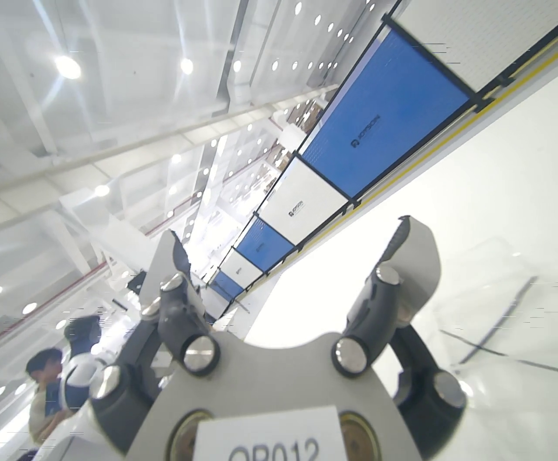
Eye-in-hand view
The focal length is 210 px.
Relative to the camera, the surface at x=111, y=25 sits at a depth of 3.9 meters.
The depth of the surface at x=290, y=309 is 0.5 meters.
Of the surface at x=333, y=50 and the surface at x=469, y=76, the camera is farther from the surface at x=333, y=50.
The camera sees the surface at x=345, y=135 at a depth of 2.1 meters.
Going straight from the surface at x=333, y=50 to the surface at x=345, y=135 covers 10.3 meters.
